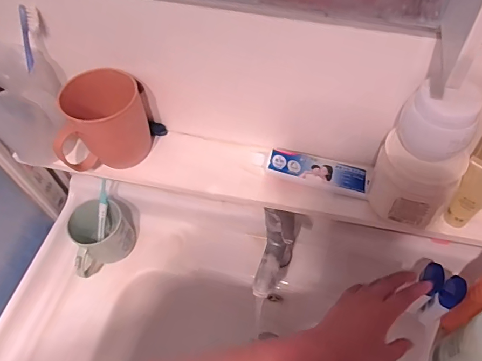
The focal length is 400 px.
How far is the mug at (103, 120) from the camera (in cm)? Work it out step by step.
Edge pixels: (109, 68), (109, 167)
Real span ≈ 12.4 cm
Span in the image = 167 − 68 = 99 px
Distance from the camera = focal length × real span ÷ span in the image = 400 × 12.4 ÷ 99 = 50.1 cm
